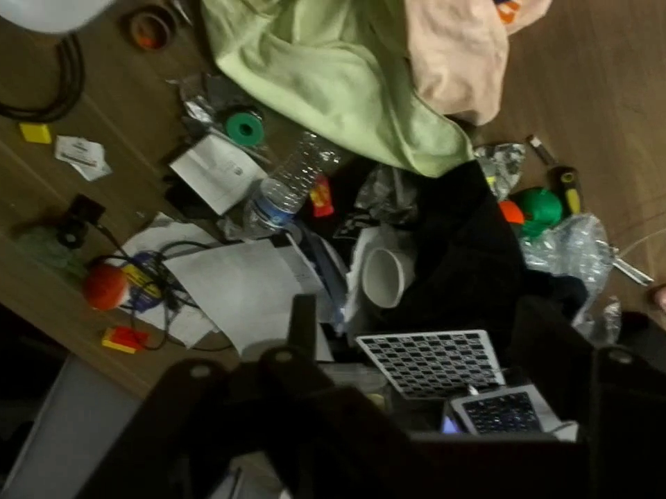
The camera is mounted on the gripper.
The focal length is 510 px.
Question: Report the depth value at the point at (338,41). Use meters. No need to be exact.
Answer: 0.60m.

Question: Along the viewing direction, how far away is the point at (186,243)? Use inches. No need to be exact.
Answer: 33in.

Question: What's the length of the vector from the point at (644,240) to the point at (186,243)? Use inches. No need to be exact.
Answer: 29in.

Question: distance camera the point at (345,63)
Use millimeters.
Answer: 602mm.

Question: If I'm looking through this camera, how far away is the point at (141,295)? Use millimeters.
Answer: 942mm.

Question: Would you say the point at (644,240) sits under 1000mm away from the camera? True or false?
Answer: True.

